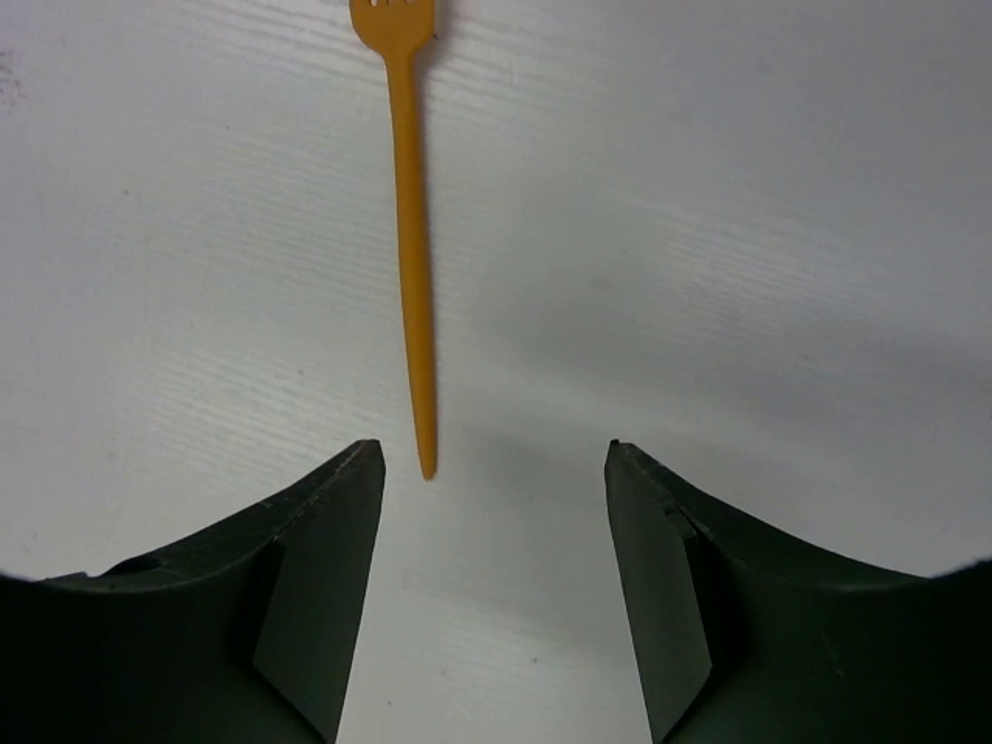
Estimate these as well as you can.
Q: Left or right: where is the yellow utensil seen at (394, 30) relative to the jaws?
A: My answer: left.
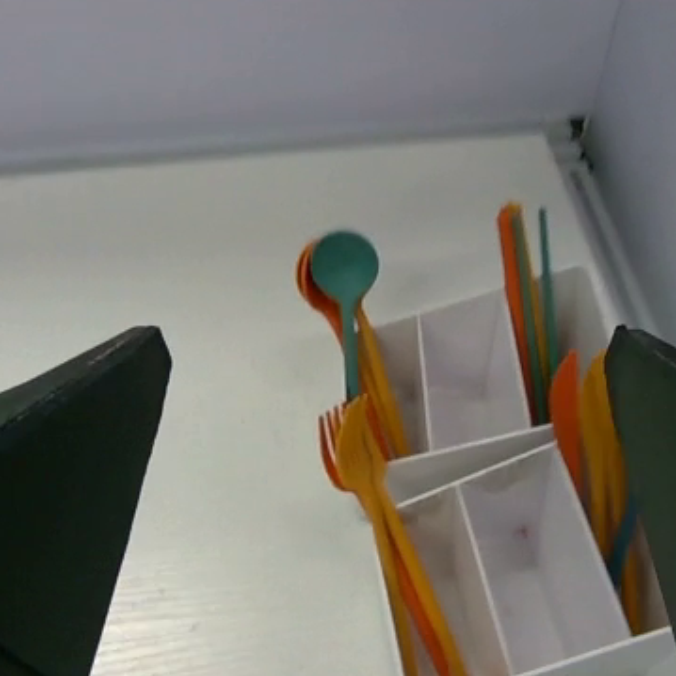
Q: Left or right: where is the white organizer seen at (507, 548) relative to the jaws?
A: My answer: right.
